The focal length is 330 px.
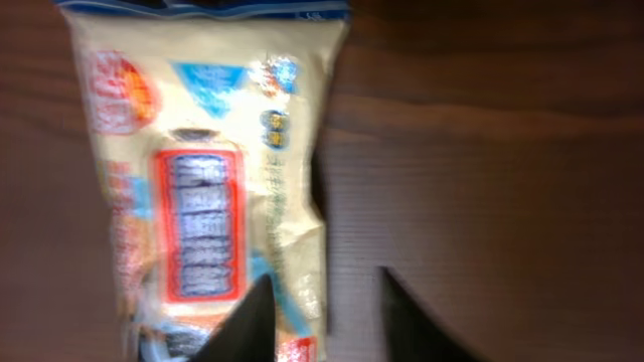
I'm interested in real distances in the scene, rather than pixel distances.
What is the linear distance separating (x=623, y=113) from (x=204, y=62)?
0.216 m

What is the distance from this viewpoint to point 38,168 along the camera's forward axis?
210mm

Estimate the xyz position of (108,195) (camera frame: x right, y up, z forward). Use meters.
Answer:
(-0.138, -0.010, 0.212)

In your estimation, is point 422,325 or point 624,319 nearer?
point 422,325

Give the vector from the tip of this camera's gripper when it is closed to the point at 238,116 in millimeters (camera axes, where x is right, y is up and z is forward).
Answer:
(-39, 66, 64)

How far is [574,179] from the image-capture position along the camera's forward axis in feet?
0.605

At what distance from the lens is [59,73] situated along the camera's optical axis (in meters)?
0.190

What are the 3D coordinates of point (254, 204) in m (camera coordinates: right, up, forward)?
(-0.035, -0.013, 0.175)

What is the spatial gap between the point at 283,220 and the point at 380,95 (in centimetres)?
8.7

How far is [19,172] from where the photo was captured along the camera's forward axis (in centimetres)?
21.2

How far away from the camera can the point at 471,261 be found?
8.08 inches

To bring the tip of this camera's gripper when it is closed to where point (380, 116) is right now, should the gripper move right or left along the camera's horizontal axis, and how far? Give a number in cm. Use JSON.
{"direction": "right", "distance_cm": 3.5}

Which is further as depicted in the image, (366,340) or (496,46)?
(366,340)

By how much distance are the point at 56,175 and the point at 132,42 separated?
12.3cm

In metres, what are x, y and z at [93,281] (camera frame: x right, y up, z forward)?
(-0.164, -0.074, 0.234)

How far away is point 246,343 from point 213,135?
0.117 m

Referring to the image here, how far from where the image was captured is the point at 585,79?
16.9 centimetres

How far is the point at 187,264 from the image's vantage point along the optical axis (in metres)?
0.179

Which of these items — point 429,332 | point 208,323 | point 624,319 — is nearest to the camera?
point 429,332

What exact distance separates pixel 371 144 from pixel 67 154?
0.190 m

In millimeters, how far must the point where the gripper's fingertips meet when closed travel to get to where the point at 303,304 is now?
103

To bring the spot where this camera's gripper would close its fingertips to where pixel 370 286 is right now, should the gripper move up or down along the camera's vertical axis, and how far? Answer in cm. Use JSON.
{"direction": "down", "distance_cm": 3.6}

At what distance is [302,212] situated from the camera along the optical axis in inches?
7.11

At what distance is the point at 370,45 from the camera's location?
0.564 feet

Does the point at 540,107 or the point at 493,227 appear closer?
the point at 540,107

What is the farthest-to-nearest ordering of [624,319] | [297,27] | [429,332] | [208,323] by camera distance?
[624,319], [208,323], [297,27], [429,332]

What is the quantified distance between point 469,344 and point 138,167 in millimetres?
238
